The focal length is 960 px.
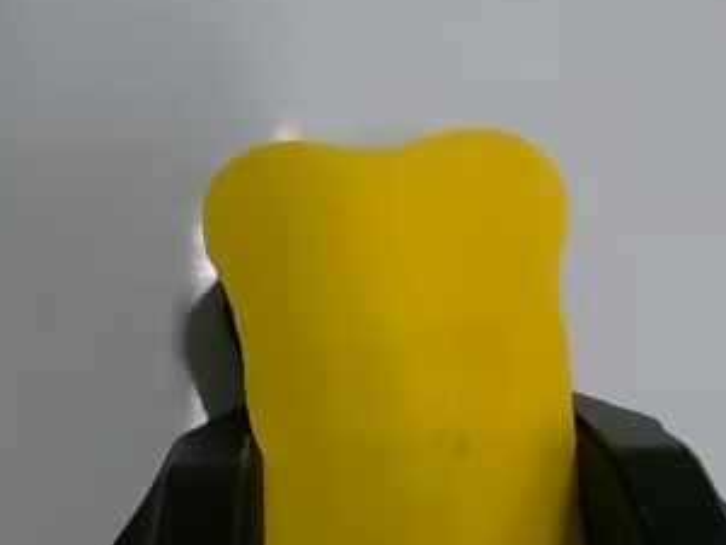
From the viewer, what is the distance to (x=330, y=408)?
86mm

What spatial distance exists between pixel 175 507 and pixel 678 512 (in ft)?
0.131

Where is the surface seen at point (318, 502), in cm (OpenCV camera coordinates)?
(-0.4, 2.0, 8.3)

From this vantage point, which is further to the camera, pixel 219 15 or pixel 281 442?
pixel 219 15

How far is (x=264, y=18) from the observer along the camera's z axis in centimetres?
12.7

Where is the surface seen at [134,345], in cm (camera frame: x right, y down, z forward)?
(-2.6, 0.8, 10.6)

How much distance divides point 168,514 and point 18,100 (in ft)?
0.202

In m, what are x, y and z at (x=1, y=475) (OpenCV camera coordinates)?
(-0.038, 0.021, 0.097)

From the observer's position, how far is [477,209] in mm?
96

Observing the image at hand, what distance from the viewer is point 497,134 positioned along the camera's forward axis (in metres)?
0.100

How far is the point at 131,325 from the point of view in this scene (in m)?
0.107

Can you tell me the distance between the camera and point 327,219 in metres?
0.092

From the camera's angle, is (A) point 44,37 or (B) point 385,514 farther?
(A) point 44,37

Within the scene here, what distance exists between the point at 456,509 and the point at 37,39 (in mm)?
77

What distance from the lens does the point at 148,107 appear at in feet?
0.386

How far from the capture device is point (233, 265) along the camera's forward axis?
9.3 cm

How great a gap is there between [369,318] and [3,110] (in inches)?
2.16

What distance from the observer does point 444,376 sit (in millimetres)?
88

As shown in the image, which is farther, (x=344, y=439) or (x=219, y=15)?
(x=219, y=15)
